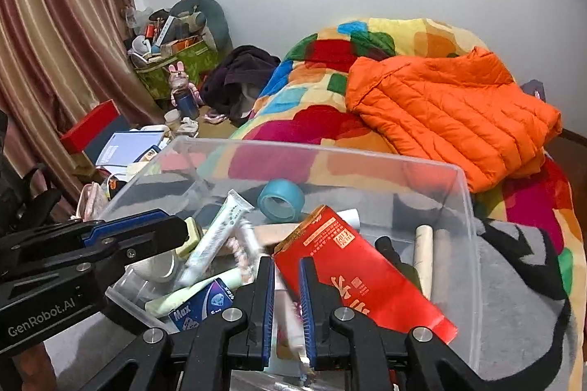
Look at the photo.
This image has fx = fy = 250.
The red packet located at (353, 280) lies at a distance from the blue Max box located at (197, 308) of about 0.109 metres.
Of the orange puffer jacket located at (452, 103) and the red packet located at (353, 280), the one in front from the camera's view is the red packet.
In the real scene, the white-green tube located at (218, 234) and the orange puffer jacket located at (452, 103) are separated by 0.438 metres, point to point.
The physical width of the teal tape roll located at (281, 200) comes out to 0.043 metres.
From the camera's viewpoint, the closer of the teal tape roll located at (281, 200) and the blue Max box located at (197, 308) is the blue Max box.
